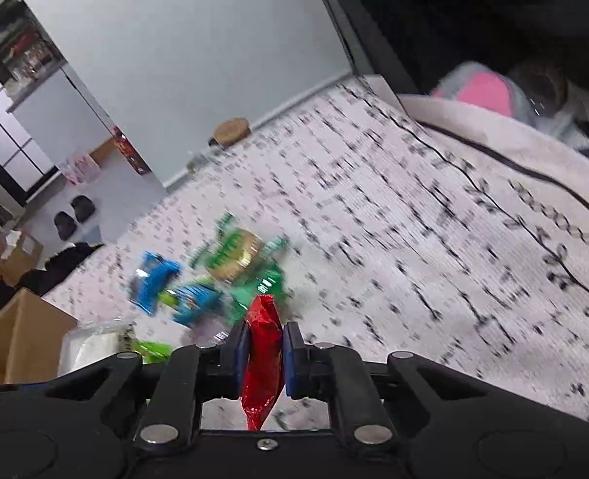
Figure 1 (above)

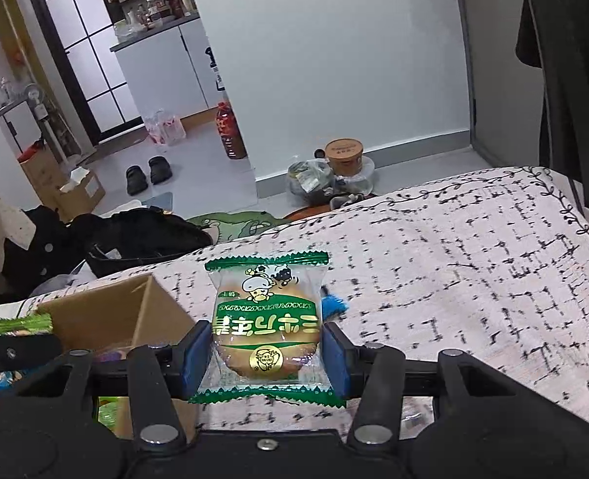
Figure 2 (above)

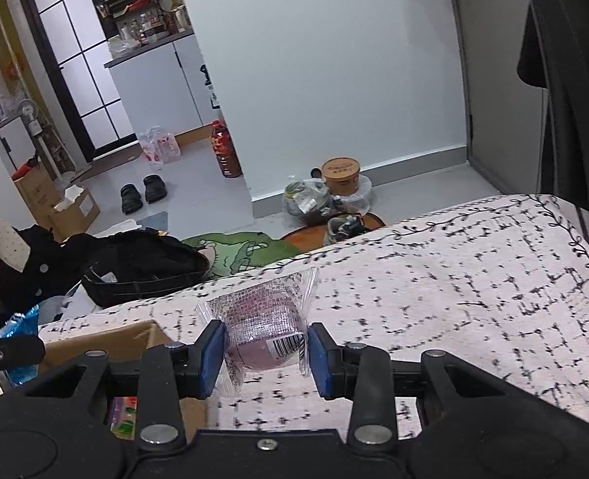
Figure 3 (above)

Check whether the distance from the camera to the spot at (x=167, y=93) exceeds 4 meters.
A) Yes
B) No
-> B)
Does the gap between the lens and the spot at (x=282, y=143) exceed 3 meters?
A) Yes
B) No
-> B)
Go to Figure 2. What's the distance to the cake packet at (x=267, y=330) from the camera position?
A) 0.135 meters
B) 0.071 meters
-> A)
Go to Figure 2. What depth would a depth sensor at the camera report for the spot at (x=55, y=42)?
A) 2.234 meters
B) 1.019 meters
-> A)
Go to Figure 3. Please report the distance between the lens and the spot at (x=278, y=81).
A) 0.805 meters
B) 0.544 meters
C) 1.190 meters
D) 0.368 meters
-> C)
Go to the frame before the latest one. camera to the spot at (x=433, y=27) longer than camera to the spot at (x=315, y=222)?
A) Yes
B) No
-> A)
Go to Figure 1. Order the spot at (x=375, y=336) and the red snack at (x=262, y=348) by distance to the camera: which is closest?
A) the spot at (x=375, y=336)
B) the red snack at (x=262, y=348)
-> B)
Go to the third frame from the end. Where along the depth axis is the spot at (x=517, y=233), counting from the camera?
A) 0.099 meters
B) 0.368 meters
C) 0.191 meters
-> C)
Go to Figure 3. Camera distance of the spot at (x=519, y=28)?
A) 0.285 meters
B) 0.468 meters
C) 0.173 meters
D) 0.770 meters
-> D)
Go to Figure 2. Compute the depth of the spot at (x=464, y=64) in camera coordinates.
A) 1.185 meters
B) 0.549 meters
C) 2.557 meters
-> A)
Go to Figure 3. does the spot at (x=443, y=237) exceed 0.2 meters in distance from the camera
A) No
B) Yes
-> B)
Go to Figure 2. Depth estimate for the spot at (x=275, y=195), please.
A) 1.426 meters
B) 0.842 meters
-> A)
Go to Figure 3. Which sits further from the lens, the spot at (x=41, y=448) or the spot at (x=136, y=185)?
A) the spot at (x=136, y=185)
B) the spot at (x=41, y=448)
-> A)
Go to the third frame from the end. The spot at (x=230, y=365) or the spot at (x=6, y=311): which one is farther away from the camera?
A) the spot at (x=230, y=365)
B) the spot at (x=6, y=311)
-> B)
